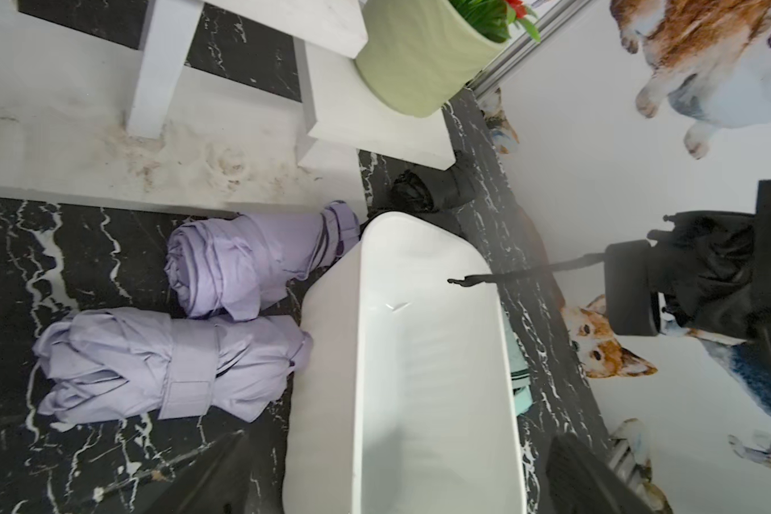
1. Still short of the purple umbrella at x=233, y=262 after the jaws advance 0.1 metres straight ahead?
yes
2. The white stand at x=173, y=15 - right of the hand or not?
no
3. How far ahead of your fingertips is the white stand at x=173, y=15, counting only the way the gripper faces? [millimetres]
210
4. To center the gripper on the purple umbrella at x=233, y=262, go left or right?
left
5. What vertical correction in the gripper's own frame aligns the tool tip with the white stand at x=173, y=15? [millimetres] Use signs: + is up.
97
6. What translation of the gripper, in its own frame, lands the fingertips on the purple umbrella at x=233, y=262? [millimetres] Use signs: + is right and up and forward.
[-133, -64, 199]
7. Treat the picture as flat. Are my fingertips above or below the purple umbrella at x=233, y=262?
below
